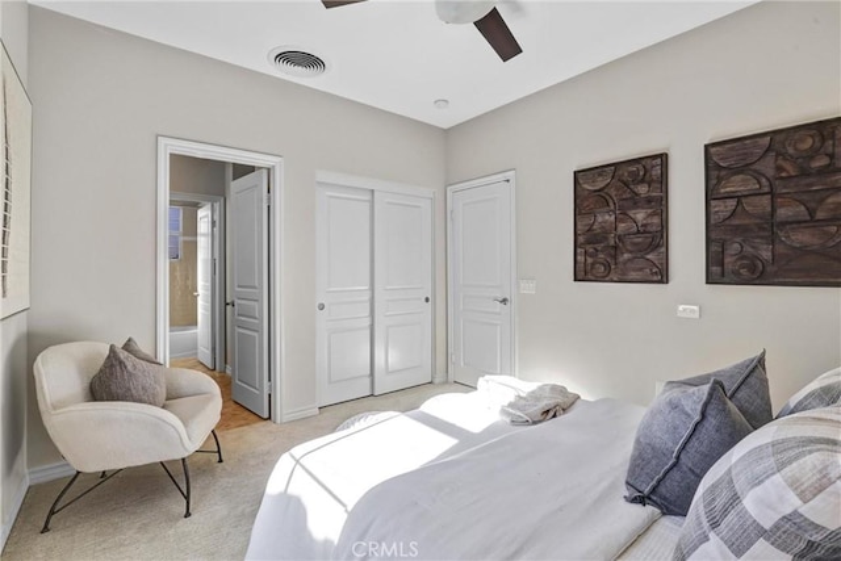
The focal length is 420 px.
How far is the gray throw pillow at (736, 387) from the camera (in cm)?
130.9
